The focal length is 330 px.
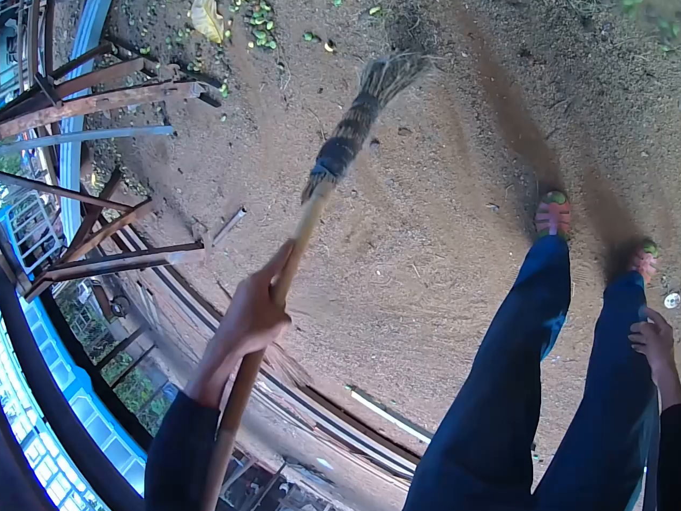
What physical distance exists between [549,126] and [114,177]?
296.1 cm

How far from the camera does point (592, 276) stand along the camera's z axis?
2.504 ft

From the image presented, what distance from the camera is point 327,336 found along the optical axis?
170.8cm

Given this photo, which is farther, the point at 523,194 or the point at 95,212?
the point at 95,212

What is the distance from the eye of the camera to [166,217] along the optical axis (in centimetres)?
208.7

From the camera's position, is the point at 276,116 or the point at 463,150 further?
the point at 276,116

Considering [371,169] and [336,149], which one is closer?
[336,149]

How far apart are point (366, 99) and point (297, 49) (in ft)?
1.790

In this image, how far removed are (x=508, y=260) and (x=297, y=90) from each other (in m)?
0.889

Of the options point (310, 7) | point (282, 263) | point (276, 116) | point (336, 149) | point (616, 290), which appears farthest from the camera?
point (276, 116)

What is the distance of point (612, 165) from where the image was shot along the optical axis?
0.595 meters

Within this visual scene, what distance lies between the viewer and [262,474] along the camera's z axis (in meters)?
6.359

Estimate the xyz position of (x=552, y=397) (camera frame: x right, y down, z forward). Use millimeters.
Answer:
(864, 601, 1069)

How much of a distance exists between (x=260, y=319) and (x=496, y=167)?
2.423 feet

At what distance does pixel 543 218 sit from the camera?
75.7cm

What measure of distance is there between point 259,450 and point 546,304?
592.6 cm

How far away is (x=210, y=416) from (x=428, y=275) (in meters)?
0.916

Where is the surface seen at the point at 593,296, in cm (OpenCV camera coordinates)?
(77.5, 12.9, 79.2)

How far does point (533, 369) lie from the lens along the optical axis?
0.528 meters

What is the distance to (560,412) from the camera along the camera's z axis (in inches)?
43.04

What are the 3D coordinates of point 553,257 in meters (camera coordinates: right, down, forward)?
(0.509, 0.005, 0.675)

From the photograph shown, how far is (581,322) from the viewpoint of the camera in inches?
33.82

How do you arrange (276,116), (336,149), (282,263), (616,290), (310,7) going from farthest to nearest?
(276,116) > (310,7) > (616,290) > (336,149) > (282,263)
